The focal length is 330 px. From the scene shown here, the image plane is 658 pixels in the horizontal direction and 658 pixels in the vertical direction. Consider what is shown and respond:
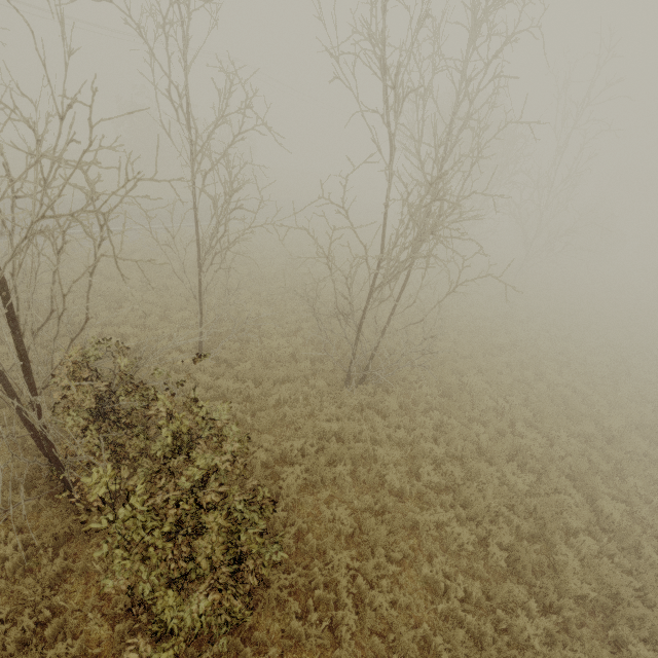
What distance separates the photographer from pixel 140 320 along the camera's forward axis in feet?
39.0

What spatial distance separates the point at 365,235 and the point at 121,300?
21.6 m

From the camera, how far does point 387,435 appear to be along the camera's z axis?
31.4ft

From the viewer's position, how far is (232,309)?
45.5ft

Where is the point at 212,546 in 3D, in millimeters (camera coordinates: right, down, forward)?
(-1213, 2260, 3420)

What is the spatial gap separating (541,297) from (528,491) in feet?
62.6

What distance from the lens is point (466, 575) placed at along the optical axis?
22.5ft

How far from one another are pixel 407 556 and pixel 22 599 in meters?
6.77

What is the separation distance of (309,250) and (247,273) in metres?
6.92

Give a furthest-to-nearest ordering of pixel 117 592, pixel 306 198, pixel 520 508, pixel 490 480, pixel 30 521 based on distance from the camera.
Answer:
pixel 306 198, pixel 490 480, pixel 520 508, pixel 30 521, pixel 117 592

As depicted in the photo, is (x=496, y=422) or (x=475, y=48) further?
(x=496, y=422)

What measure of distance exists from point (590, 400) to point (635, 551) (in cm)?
617

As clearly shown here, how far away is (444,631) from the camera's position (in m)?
5.71

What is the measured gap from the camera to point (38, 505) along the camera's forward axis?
636cm

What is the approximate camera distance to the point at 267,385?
10.1 m

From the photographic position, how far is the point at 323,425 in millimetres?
9008

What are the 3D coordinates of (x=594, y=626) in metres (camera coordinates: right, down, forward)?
(5.24, 5.87, 6.49)

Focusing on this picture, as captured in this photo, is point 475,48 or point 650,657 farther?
point 475,48

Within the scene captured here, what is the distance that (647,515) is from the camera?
844cm

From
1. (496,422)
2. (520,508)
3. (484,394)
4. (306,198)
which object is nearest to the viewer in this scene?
(520,508)

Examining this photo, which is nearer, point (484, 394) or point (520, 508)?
point (520, 508)

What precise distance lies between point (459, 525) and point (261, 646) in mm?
4636
